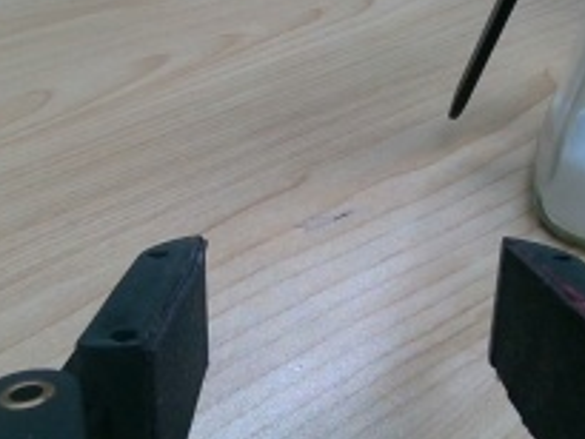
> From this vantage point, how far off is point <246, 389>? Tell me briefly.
Measured from the camera, point <246, 389> is 147 mm away.
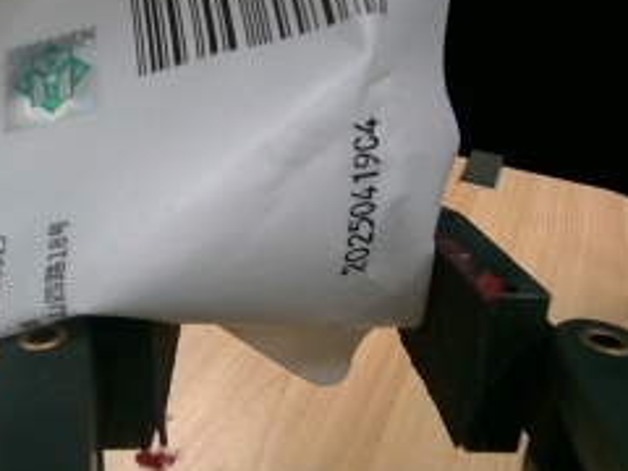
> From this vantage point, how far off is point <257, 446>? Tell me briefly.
Measured from the camera, point <257, 446> is 202 mm away.
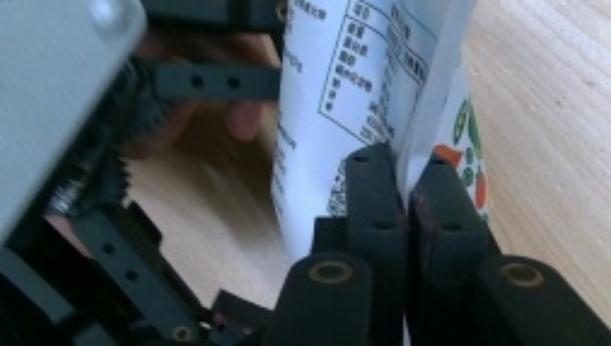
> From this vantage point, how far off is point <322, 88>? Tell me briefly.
Measured from the camera, point <322, 88> is 122 mm away.
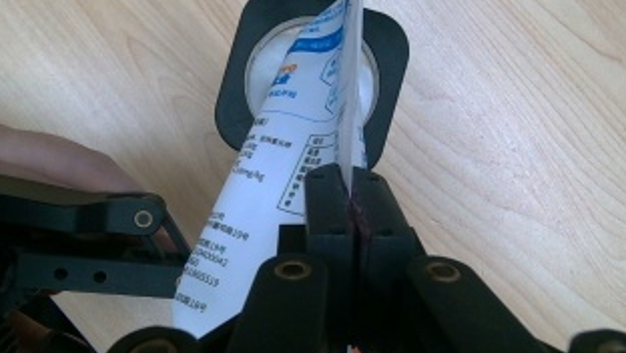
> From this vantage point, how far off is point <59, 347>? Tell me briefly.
Measured from the camera, point <59, 347> is 159 mm away.
